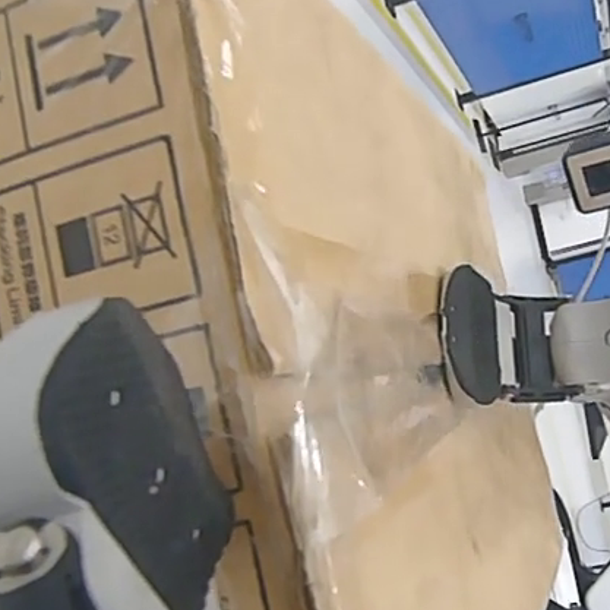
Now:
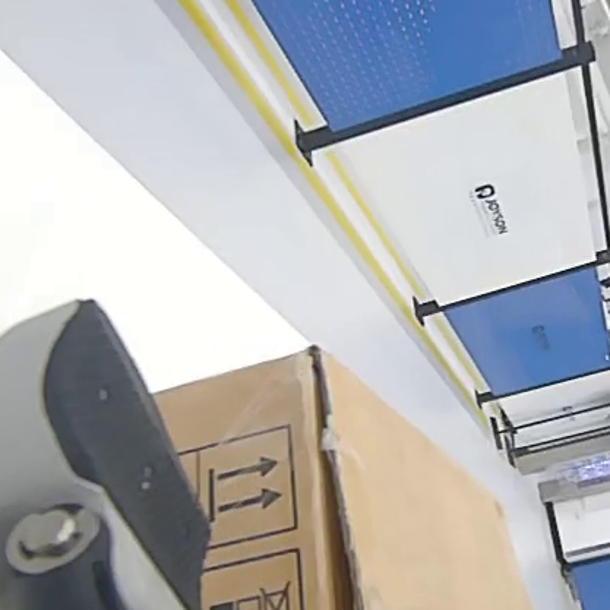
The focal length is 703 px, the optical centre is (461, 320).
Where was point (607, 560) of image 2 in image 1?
[594, 257]
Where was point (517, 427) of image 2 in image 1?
[500, 129]
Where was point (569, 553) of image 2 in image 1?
[555, 252]
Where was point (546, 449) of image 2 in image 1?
[531, 151]
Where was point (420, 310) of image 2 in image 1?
out of view
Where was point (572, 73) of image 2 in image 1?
out of view
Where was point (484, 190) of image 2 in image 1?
out of view
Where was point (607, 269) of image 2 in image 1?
out of view
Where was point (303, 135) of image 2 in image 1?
out of view
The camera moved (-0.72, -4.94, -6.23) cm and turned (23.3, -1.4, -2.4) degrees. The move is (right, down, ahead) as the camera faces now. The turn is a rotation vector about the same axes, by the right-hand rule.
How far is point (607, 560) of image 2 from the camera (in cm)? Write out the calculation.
In image 1: (594, 257)
Lens distortion: small
With the camera's turn undone = (594, 257) rotated by (-23.3, 1.4, 2.4) degrees = (616, 558)
Disparity in x = 616 - 607 = 9 px, too small to triangulate
Depth by eye ~ 578.0 cm
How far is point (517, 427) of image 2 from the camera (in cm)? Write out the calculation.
In image 1: (500, 129)
Lens distortion: small
With the camera's turn undone = (500, 129) rotated by (-23.3, 1.4, 2.4) degrees = (518, 422)
Disparity in y = 422 - 427 = -5 px, too small to triangulate
Depth by eye ~ 497.5 cm
